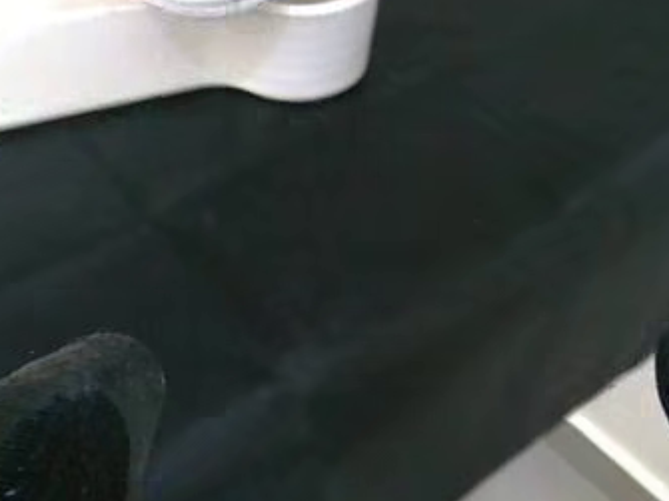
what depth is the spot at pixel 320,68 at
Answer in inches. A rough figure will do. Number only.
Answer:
12
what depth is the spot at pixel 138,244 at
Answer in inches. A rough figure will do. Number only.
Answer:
10
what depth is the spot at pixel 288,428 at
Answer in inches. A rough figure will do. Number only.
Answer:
9
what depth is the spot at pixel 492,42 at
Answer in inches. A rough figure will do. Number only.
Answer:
14
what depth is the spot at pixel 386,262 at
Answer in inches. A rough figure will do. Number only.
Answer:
11
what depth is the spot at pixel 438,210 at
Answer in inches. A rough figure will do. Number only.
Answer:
11
